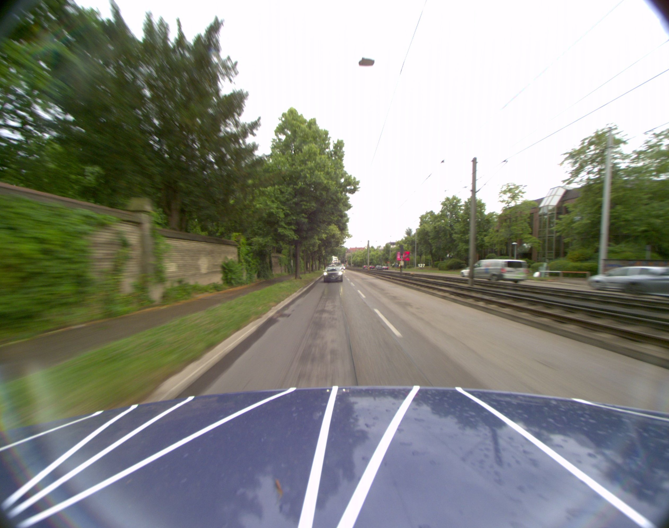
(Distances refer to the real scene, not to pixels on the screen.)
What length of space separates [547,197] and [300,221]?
1526 inches

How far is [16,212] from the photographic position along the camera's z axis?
436 centimetres

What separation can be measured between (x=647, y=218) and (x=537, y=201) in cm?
1962

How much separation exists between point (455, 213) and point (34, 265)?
57.6 metres

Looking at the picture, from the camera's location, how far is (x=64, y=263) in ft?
16.0

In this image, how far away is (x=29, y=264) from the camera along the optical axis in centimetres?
443

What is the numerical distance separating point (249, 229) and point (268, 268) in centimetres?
1064

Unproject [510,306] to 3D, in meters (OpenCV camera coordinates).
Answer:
(6.73, 1.62, 9.14)

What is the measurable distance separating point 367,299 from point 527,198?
109ft

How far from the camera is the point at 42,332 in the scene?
15.3 feet

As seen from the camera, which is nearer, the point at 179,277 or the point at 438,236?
the point at 179,277

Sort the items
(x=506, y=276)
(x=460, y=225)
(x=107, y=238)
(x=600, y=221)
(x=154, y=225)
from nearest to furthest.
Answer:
(x=107, y=238) < (x=154, y=225) < (x=506, y=276) < (x=600, y=221) < (x=460, y=225)

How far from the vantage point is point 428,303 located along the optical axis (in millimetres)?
9925

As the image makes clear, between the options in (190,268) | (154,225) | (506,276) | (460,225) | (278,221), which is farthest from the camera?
(460,225)

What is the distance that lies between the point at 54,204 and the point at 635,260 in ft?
115

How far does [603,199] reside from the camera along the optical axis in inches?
892

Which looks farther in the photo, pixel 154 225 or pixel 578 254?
pixel 578 254

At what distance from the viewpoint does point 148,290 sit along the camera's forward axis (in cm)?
738

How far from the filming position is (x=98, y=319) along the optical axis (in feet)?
18.9

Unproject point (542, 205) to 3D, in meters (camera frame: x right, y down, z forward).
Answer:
(30.51, -8.59, 35.22)

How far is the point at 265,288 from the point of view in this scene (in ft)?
48.2

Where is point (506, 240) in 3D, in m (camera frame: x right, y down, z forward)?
(26.30, -3.60, 36.65)

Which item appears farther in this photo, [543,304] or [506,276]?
[506,276]
